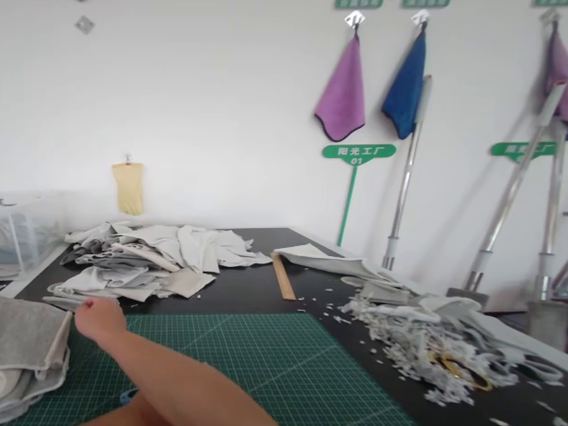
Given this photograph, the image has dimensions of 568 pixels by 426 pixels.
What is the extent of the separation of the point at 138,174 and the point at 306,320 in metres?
0.984

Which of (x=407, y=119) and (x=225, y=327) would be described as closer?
(x=225, y=327)

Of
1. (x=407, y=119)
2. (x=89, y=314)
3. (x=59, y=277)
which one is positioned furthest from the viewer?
(x=407, y=119)

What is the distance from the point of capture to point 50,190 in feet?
3.027

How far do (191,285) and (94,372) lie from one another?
346 millimetres

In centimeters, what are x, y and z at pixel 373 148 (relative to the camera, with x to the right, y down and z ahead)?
(34.9, -38.0, 155.4)

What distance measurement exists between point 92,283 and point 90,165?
77.4 centimetres

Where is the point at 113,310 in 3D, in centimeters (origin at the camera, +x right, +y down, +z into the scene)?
(-25.0, 20.3, 36.1)

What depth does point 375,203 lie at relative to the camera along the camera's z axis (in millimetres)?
1672

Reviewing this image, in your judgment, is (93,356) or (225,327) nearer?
(93,356)

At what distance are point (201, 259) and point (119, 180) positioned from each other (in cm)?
66.6

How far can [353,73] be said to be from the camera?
1330 mm

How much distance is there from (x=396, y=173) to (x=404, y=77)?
20.09 inches

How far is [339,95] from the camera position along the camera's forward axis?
134.9cm

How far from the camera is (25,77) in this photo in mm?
802

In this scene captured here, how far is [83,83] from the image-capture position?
90.3 centimetres

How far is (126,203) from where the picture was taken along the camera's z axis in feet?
3.723

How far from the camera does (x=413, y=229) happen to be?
5.826ft

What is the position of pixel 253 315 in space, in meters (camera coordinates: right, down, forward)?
(-0.062, 0.284, 0.594)

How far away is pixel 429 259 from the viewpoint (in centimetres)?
190.0

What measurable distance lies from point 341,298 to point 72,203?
42.52 inches

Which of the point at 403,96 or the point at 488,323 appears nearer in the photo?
the point at 488,323

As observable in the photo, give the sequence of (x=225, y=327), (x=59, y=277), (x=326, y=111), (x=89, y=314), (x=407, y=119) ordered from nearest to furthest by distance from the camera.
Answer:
1. (x=89, y=314)
2. (x=225, y=327)
3. (x=59, y=277)
4. (x=326, y=111)
5. (x=407, y=119)
